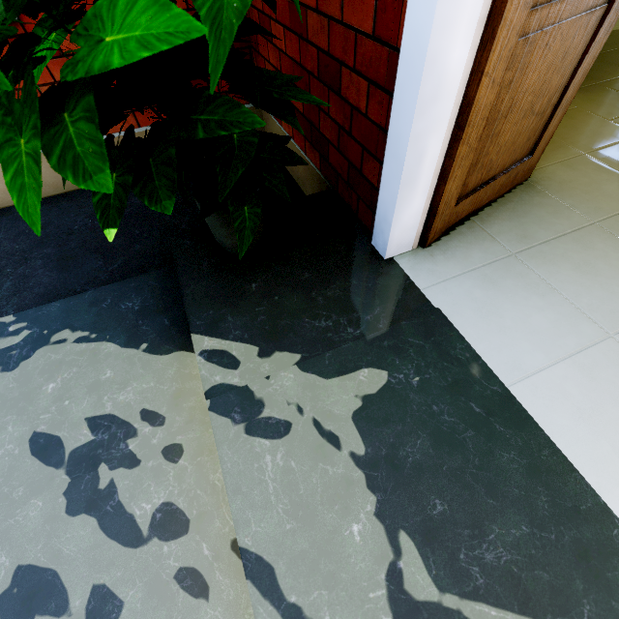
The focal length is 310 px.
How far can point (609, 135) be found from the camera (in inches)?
81.6

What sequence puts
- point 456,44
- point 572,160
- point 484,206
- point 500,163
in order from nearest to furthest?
1. point 456,44
2. point 500,163
3. point 484,206
4. point 572,160

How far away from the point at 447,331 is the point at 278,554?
3.12 ft

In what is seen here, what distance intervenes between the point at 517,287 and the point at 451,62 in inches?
36.2

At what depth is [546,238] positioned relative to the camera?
1.53 meters

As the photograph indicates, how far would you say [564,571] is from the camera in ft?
2.63

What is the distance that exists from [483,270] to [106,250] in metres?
2.35

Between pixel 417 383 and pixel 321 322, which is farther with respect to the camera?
pixel 321 322

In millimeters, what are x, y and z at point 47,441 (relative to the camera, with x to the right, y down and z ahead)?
(-1062, 536, 1256)

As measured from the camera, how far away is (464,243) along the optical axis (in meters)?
1.53

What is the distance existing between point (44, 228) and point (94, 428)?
6.22 ft

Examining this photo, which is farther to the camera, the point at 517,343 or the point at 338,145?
the point at 338,145

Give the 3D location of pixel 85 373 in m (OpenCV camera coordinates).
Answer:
(-1.03, 0.30, 1.43)

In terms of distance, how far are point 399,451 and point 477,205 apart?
1.30m

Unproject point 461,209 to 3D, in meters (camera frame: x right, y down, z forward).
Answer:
(0.74, -0.49, 1.50)

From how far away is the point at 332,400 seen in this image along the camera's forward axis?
43.1 inches

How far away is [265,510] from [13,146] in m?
1.12

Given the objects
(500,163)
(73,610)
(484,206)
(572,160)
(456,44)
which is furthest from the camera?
(572,160)

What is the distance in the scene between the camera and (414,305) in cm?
133

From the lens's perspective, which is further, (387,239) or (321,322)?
(387,239)

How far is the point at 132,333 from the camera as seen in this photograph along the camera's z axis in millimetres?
1553

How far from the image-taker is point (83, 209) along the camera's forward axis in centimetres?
246

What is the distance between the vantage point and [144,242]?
2.19 meters
